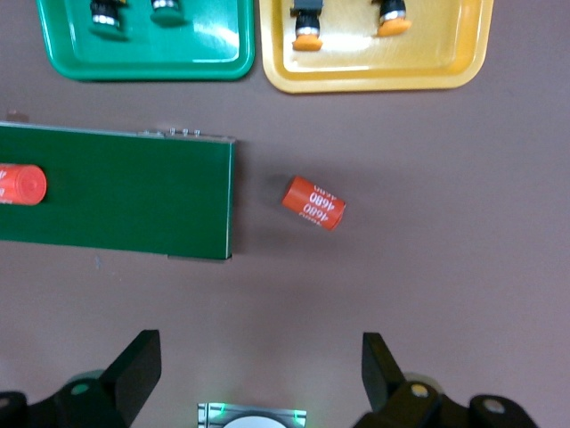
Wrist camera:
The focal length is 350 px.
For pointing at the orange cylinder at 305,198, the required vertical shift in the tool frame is up.
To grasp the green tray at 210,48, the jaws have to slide left.
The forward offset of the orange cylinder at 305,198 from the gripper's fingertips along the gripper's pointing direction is 0.30 m.
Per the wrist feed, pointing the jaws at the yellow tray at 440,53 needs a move up.
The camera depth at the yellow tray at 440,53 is 0.43 m.
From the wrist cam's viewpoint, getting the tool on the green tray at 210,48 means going up.
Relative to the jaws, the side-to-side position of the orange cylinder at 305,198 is 0.04 m to the right.
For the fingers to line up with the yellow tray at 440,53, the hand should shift 0.21 m to the right.
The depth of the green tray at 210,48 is 0.43 m.
